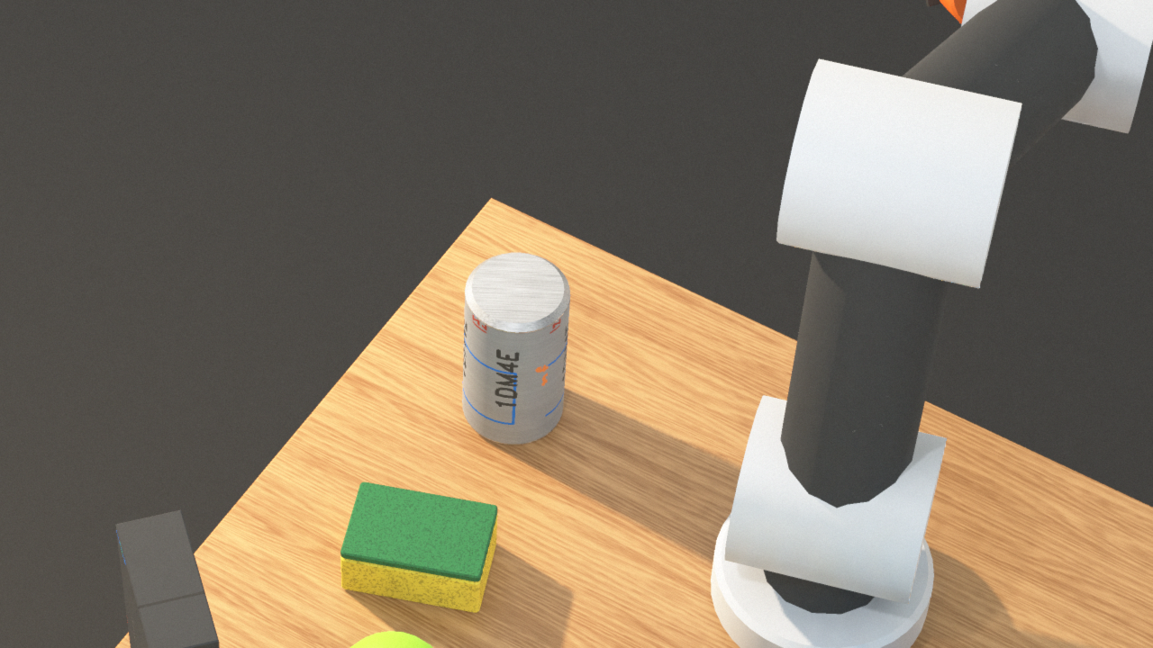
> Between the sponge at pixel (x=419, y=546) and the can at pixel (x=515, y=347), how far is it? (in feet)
0.5 ft
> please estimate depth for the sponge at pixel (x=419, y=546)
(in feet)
6.2 ft
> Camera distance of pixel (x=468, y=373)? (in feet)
6.4 ft
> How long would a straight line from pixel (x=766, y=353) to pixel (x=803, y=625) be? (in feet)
0.8 ft
